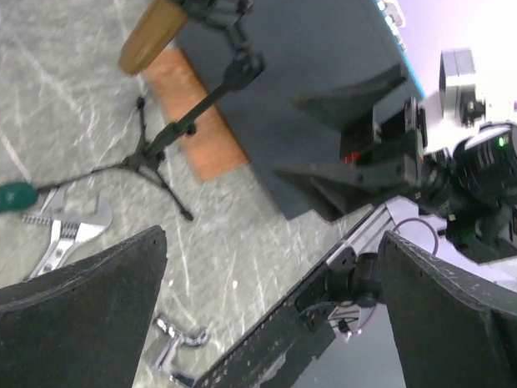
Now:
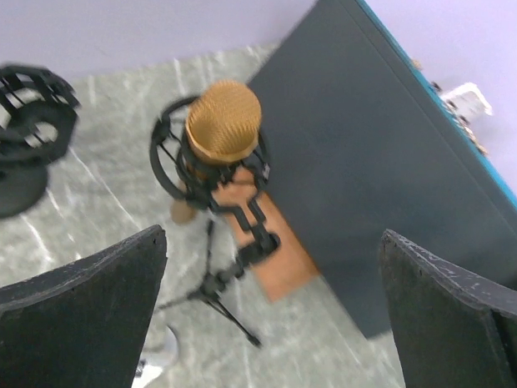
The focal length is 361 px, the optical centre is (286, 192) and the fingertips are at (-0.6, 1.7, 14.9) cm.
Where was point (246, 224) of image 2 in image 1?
[233, 45]
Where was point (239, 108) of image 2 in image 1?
out of view
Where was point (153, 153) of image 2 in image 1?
out of view
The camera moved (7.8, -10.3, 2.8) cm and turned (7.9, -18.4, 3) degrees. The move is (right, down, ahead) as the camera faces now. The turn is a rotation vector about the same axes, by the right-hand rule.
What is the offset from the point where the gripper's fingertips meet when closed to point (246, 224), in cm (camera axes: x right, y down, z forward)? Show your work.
Match in image 1: (233, 45)
Lens distortion: small
Without the rotation = (233, 45) rotated by (-7.9, 18.4, -3) degrees = (344, 100)
Parallax in y = 100 - 224 = -124 px
Pixels from centre = 100 - 192 = -92 px
Depth = (focal length * move down - pixels from centre * move ahead) / parallax = (361 * (-10.3) - (-92) * 2.8) / (-124) = (-3718.3 - (-257.6)) / (-124) = -3460.7 / (-124) = 27.9 cm
Right of the camera = (x - centre x) * depth / focal length = (246 - 286) * 27.9 / 361 = -3.1 cm
Down from the camera = (y - centre y) * depth / focal length = (224 - 192) * 27.9 / 361 = 2.5 cm
Offset = (right, down, depth) - fingertips = (-3.1, 2.5, 27.9) - (-0.6, 1.7, 14.9) = (-2.5, 0.8, 13.0) cm
Is that point where the fingertips would close? no
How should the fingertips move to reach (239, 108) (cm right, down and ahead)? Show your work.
Match in image 1: out of view, so can't triangulate
Depth by eye ≈ 22.7 cm
Right of the camera = (x - centre x) * depth / focal length = (239 - 286) * 22.7 / 361 = -3.0 cm
Down from the camera = (y - centre y) * depth / focal length = (108 - 192) * 22.7 / 361 = -5.3 cm
Offset = (right, down, depth) - fingertips = (-3.0, -5.3, 22.7) - (-0.6, 1.7, 14.9) = (-2.4, -7.0, 7.8) cm
Is that point where the fingertips would close? no
